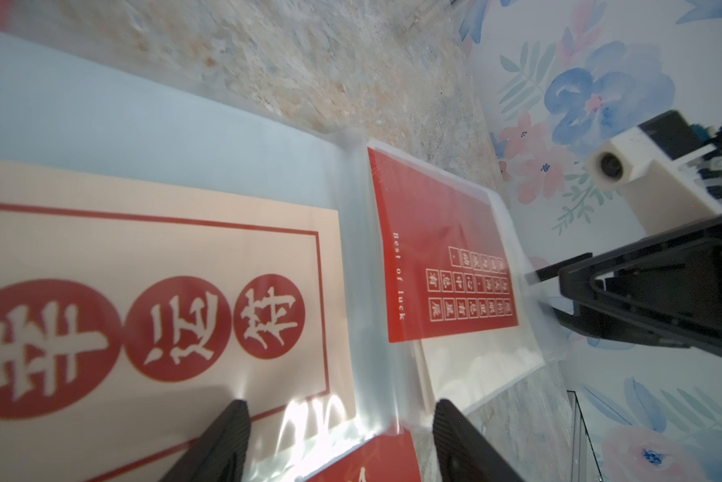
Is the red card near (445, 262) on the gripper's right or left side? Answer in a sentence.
For alignment with the red card near (445, 262), the direction of travel is right.
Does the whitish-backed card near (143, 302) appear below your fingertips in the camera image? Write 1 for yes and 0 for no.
0.
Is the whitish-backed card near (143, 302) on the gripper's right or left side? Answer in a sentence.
For alignment with the whitish-backed card near (143, 302), the direction of travel is left.
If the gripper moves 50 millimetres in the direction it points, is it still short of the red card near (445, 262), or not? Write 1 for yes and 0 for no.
1
